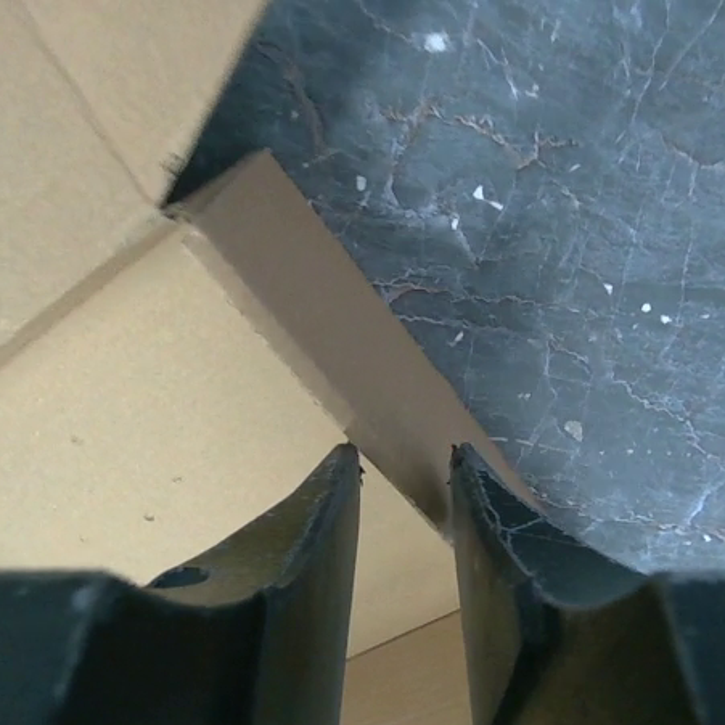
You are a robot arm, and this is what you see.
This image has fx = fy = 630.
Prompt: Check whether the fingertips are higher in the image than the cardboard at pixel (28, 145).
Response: No

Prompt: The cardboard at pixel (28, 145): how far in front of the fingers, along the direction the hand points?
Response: About 0.9 in

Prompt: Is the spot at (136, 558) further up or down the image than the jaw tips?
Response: Down

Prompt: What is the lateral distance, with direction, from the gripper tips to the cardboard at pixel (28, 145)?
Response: Left by 2.6 in

